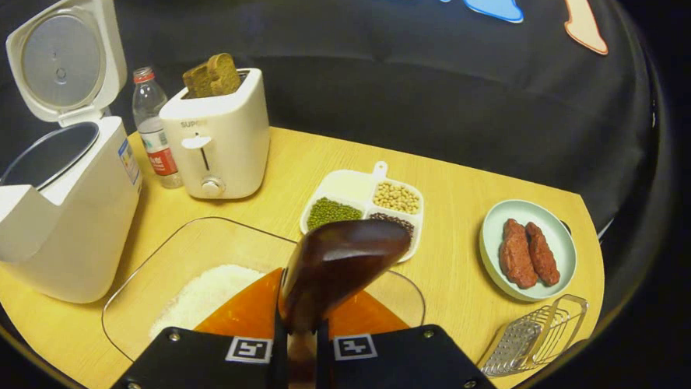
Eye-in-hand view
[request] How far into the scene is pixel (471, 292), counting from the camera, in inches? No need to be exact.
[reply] 10 inches.
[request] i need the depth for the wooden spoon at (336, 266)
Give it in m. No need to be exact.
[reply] 0.06 metres.
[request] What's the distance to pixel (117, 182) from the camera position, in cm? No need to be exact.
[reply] 20 centimetres.
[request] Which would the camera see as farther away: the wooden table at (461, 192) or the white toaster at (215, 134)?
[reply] The wooden table.
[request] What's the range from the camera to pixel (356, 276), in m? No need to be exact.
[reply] 0.07 metres.
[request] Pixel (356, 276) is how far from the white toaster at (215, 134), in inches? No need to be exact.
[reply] 10 inches.
